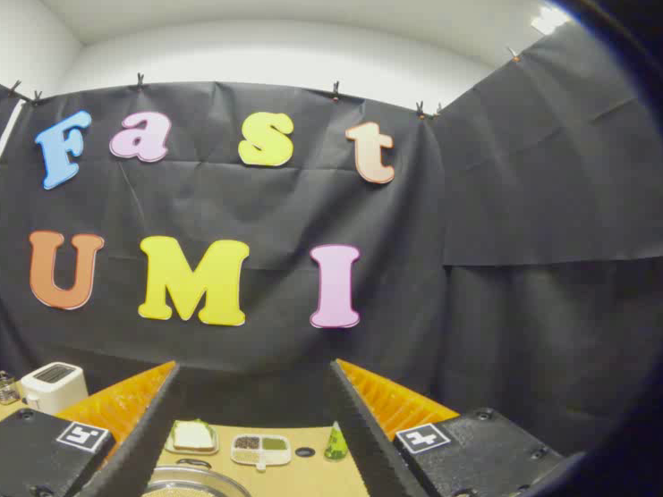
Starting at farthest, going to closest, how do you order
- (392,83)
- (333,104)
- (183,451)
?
1. (392,83)
2. (333,104)
3. (183,451)

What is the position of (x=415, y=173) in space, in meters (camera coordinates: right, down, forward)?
(0.345, -0.326, 1.078)

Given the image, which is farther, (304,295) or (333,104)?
(333,104)

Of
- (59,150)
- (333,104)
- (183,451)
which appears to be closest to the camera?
(183,451)

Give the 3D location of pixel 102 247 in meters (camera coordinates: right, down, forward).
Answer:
(-0.728, -0.010, 0.715)

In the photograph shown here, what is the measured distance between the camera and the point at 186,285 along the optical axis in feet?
2.684

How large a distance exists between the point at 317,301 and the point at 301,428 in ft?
1.578

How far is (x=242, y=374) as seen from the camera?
840 mm

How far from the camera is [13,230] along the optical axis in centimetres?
50.8

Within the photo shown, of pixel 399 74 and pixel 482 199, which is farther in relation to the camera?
pixel 399 74

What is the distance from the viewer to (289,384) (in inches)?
34.84

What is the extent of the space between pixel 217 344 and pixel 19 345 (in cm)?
72.7

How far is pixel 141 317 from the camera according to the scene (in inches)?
29.70

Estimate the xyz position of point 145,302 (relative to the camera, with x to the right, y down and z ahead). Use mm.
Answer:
(-584, 200, 765)

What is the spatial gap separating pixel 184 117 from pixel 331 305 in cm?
95.8

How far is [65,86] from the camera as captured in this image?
2.496 feet

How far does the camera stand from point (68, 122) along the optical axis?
645 millimetres

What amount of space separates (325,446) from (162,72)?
1.777 m

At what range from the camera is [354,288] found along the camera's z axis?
0.967 m

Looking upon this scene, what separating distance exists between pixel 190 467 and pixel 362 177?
3.770 ft

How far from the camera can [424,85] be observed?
125.5 centimetres

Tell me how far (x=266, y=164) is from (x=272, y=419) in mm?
1034
